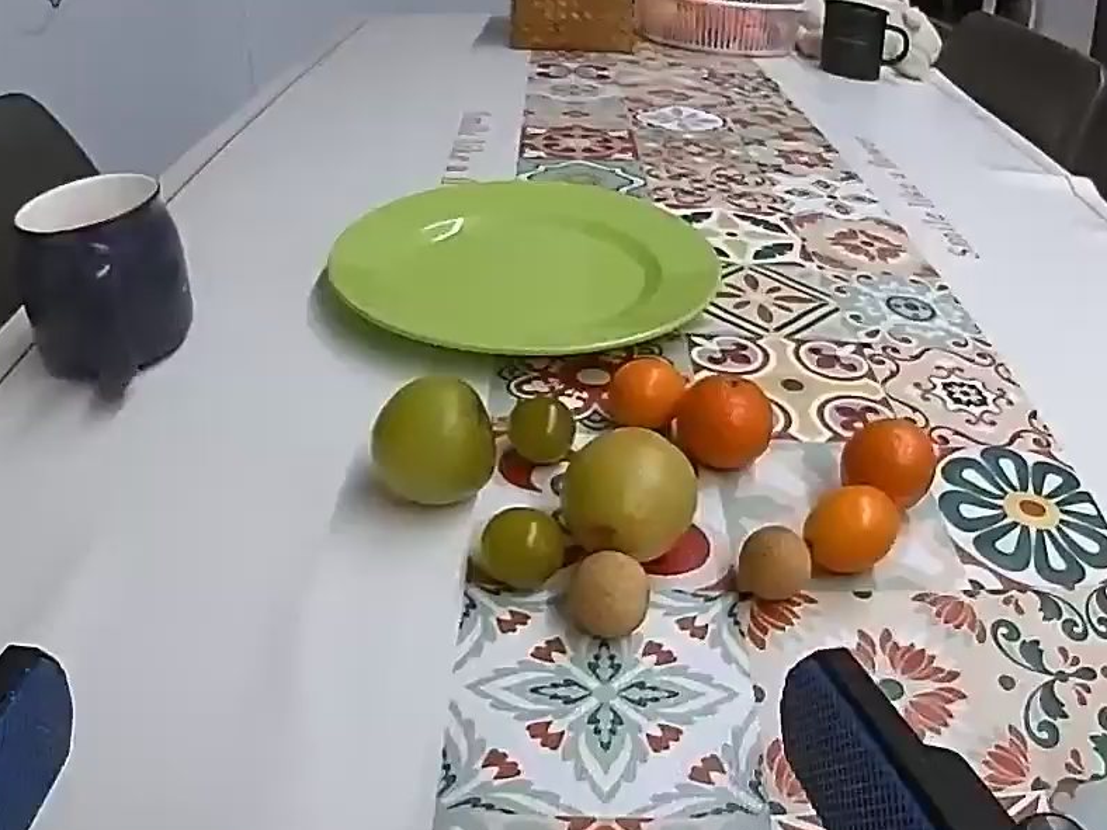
In a NumPy image array indexed as img[row, col] with row 0 at the top, is the row index of the dark blue mug @ (103, 274) larger than that of the green apple @ (433, 440)? No
If the image is cropped to the columns between its left edge and the green apple @ (433, 440)'s center, is the yellow-green pear @ (630, 496)'s center inside the crop? No
Gust hitting the dark blue mug @ (103, 274) on its outward-facing side: would it move left or right in the photo? Right
Is the x-value of the green apple @ (433, 440) larger than that of the yellow-green pear @ (630, 496) in the image? No
If this picture were projected onto a screen, which side would the dark blue mug @ (103, 274) be on for the audience in front: left or right? Left
